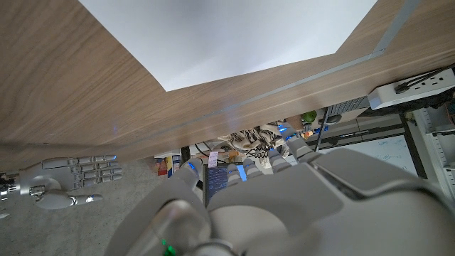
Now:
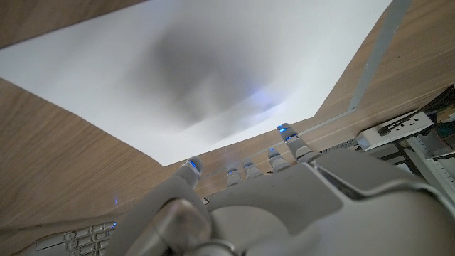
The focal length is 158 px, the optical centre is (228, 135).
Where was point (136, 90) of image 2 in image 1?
out of view
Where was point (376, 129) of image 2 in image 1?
[393, 85]
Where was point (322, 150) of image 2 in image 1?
[328, 106]
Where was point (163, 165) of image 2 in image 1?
[166, 90]
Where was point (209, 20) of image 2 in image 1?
out of view
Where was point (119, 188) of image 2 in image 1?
[120, 112]
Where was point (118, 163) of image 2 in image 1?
[118, 79]
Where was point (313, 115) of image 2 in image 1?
[335, 51]
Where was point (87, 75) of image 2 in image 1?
out of view
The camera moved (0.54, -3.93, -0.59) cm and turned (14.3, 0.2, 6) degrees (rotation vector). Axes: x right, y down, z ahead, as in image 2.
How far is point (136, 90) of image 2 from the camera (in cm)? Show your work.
In image 1: out of view, so can't triangulate
Estimated depth ≈ 13.6 cm
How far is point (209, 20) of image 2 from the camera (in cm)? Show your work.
In image 1: out of view, so can't triangulate
Estimated depth ≈ 10.5 cm
